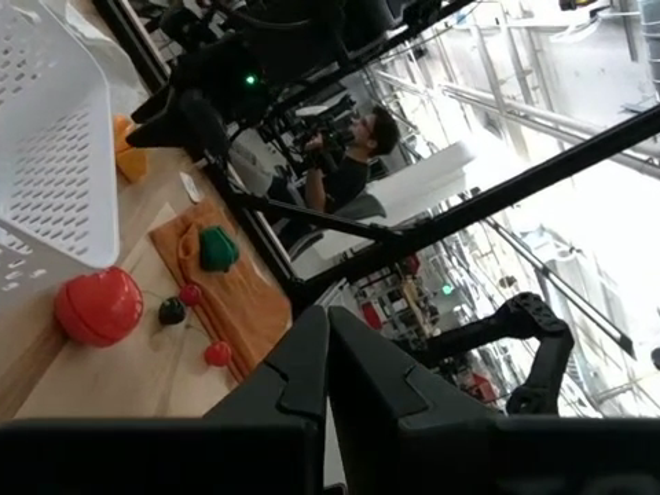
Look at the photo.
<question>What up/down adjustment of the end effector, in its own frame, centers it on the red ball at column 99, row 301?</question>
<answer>down 73 mm</answer>
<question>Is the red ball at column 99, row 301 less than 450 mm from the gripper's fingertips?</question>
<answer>yes</answer>
